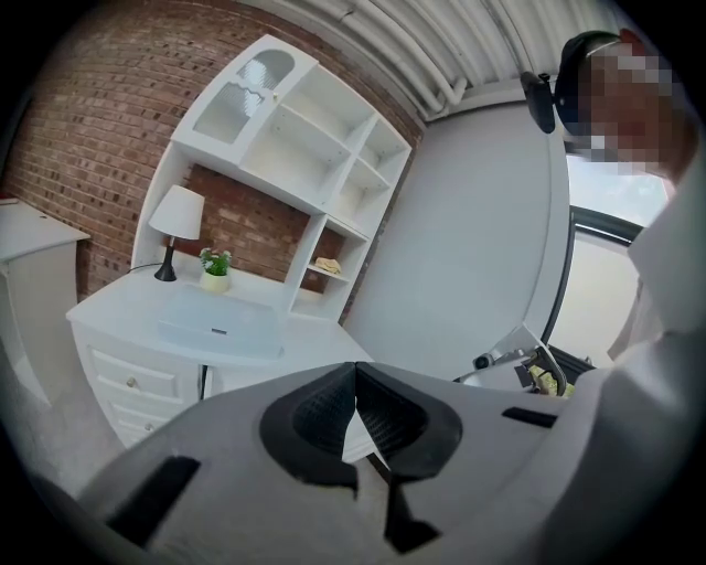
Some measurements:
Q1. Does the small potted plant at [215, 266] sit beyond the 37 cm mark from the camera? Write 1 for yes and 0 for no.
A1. 1

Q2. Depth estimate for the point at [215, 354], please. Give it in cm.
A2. 33.7 cm

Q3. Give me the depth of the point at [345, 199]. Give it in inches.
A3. 39.1 in

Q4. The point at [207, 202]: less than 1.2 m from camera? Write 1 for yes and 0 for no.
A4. 1

